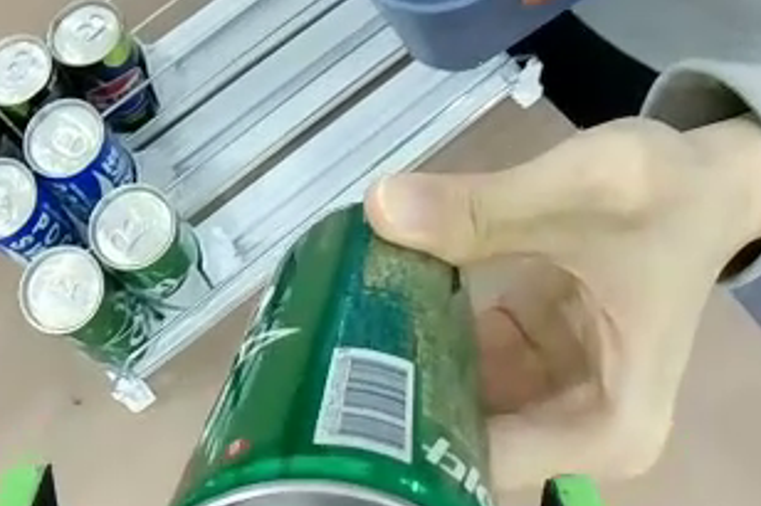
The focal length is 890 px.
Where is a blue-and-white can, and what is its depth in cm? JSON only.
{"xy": [77, 159], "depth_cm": 51.8}
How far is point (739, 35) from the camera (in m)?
0.557
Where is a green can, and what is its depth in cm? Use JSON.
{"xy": [72, 302], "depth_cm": 49.4}
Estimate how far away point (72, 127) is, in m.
0.526
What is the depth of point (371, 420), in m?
0.142
